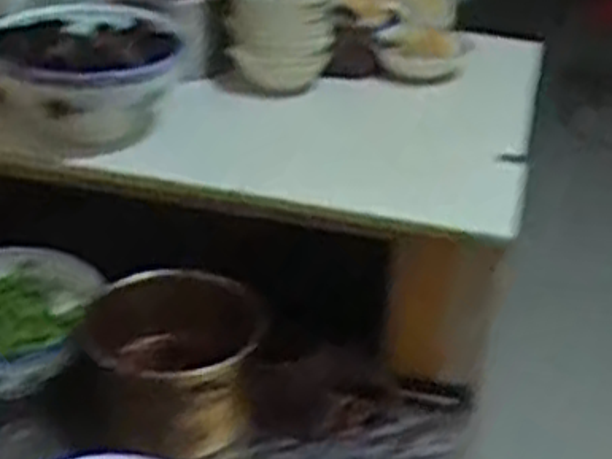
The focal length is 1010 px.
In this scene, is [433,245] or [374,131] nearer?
[433,245]

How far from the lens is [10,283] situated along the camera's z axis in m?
1.076

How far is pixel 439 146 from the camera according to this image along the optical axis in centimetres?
111.5

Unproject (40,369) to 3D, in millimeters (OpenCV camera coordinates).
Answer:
(-245, 129, 937)

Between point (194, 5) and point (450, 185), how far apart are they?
0.355 m

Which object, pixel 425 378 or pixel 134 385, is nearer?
pixel 134 385

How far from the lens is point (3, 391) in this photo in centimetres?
94.4

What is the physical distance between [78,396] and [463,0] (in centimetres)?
152.4

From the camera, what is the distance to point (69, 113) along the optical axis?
37.58 inches

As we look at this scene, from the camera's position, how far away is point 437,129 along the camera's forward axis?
3.610 ft

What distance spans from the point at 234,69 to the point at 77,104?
282mm

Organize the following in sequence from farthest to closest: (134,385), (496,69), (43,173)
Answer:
1. (496,69)
2. (43,173)
3. (134,385)

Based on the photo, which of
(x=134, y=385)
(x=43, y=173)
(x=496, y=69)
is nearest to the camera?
(x=134, y=385)

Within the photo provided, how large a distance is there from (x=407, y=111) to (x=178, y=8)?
29.0 centimetres

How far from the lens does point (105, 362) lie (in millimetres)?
911

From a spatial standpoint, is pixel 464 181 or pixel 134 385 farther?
pixel 464 181

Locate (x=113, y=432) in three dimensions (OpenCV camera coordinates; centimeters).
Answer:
(-18.3, 19.4, 96.2)

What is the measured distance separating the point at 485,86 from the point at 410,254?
232 mm

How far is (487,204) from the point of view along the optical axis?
3.682ft

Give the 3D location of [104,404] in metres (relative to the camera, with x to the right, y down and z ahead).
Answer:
(-0.189, 0.164, 0.946)

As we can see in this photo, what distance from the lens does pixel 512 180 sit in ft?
3.556

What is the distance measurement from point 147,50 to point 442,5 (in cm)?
132.5

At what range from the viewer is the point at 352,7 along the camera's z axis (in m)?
1.333
